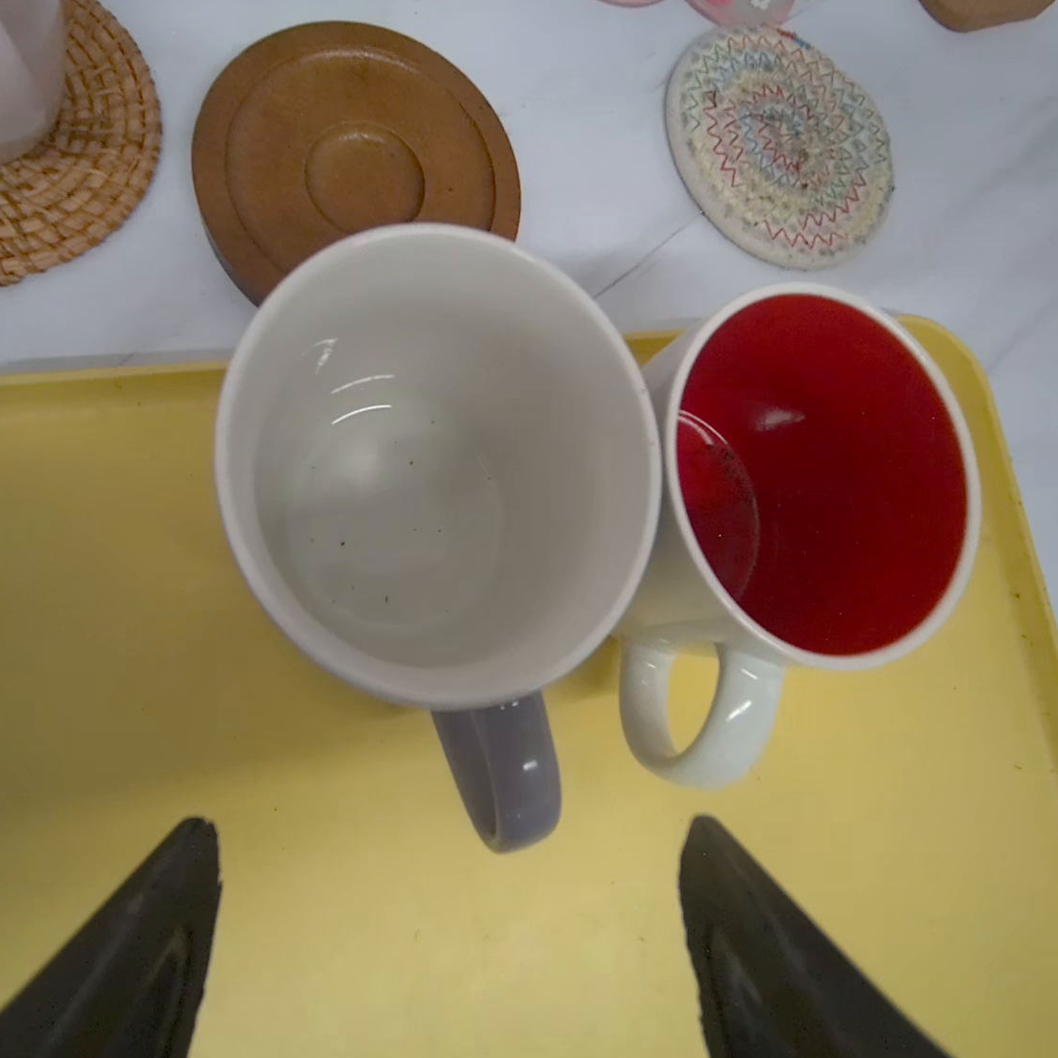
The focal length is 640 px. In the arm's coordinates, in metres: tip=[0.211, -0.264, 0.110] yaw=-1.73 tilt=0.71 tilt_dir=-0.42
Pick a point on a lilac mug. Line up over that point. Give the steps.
Lilac mug: at (435, 464)
Where the gripper would land: (371, 755)
Gap right in the picture ≈ 0.017 m
Gap up in the picture ≈ 0.082 m
Picture right, in the arm's axes = (cos(yaw), sin(yaw)) = (cos(-1.73), sin(-1.73)) = (-0.159, -0.987)
Picture up, in the arm's axes = (-sin(yaw), cos(yaw)) = (0.987, -0.159)
Move = gap right · picture right + gap up · picture up = 0.017 · (-0.159, -0.987) + 0.082 · (0.987, -0.159) = (0.078, -0.030) m
New position = tip + move = (0.211, -0.264) + (0.078, -0.030) = (0.289, -0.294) m
Length of the move = √(0.078² + (-0.030)²) = 0.084 m
Lined up to begin with (within 0.02 m)? 0.084 ≥ 0.02, so no
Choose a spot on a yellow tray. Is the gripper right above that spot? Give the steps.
Yellow tray: at (24, 632)
Where the gripper would land: (371, 755)
Gap right in the picture ≈ -0.096 m
Gap up in the picture ≈ 0.034 m
Picture right, in the arm's axes = (cos(yaw), sin(yaw)) = (cos(-1.73), sin(-1.73)) = (-0.159, -0.987)
Picture up, in the arm's axes = (-sin(yaw), cos(yaw)) = (0.987, -0.159)
Move = gap right · picture right + gap up · picture up = -0.096 · (-0.159, -0.987) + 0.034 · (0.987, -0.159) = (0.049, 0.089) m
New position = tip + move = (0.211, -0.264) + (0.049, 0.089) = (0.260, -0.175) m
Length of the move = √(0.049² + 0.089²) = 0.102 m
Lined up (within 0.02 m)? 0.102 ≥ 0.02, so no
